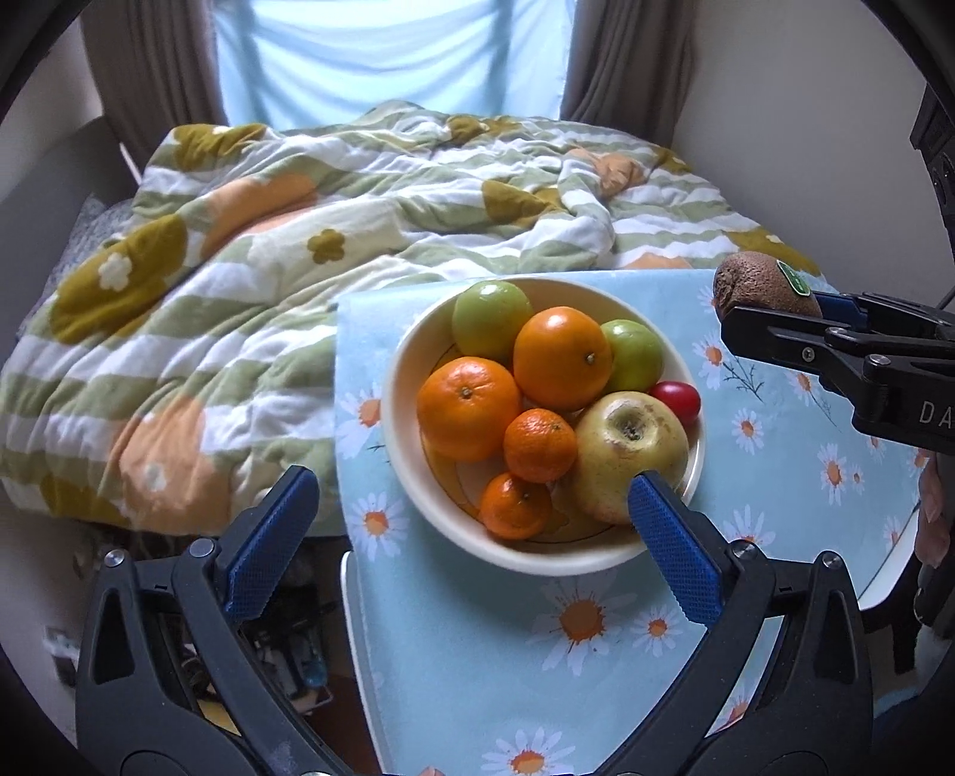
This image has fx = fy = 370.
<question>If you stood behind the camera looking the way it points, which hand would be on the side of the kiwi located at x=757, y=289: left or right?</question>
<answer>Right.</answer>
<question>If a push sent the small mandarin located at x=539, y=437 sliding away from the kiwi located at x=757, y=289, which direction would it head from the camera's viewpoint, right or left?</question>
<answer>Left.</answer>
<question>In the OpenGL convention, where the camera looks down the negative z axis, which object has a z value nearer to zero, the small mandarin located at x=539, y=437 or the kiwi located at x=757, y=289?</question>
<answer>The kiwi.</answer>
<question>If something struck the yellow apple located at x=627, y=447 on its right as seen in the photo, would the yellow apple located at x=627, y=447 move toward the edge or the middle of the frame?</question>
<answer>The middle.</answer>
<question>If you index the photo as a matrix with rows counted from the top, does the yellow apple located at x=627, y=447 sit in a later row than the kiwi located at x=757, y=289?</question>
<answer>Yes.</answer>
